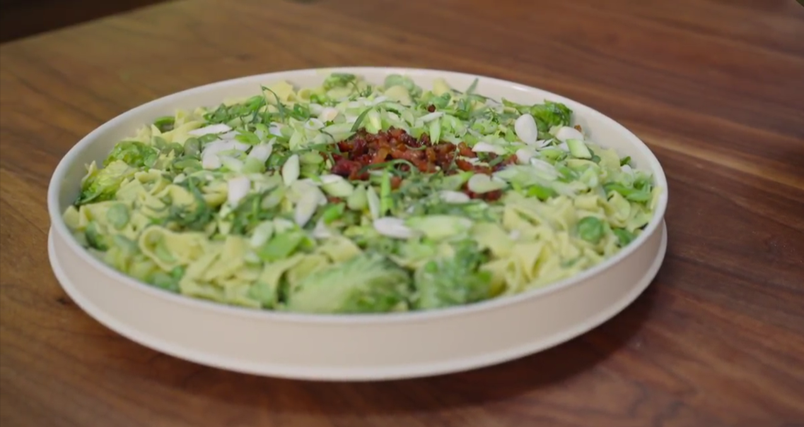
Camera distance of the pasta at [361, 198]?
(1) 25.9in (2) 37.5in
(1) 25.9in
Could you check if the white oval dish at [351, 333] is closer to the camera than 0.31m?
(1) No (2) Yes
(1) No
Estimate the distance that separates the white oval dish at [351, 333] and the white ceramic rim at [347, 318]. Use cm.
0.8cm
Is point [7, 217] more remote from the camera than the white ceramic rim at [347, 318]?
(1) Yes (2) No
(1) Yes
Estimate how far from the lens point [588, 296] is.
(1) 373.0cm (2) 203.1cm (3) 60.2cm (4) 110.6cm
(3) 60.2cm
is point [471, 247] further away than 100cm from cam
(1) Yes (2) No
(2) No
